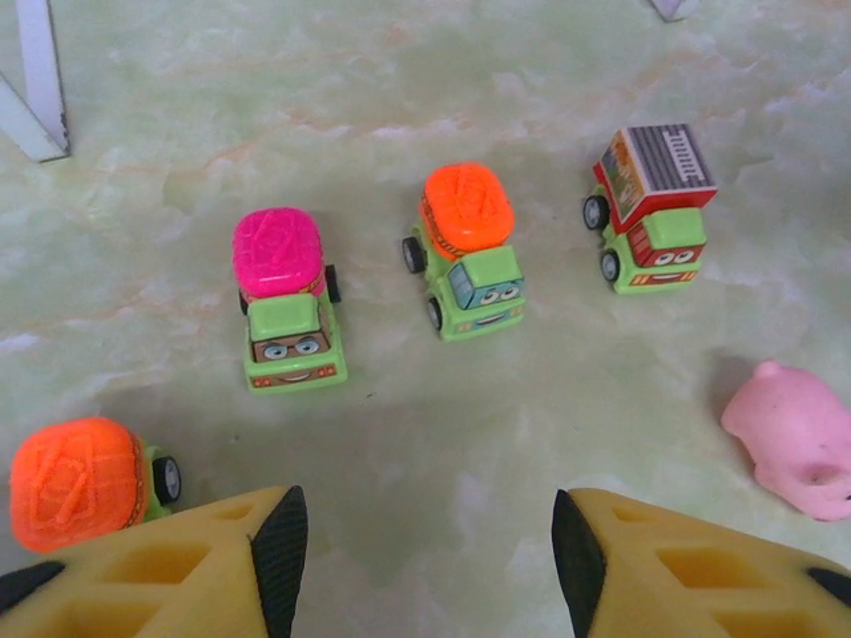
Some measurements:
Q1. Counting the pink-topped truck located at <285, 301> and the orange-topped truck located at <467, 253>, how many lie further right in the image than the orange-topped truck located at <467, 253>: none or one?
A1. None.

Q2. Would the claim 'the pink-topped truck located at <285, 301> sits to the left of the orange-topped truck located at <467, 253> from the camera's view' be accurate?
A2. Yes.

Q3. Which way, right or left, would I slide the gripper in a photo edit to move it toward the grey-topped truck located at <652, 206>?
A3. Right.

